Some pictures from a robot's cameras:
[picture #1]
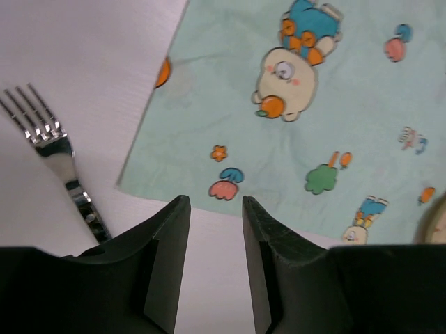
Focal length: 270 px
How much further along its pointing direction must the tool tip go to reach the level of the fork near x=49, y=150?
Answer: 5.9cm
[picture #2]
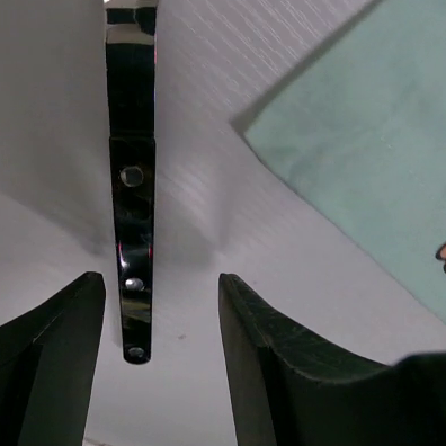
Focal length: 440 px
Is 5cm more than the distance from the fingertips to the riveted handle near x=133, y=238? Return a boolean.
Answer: True
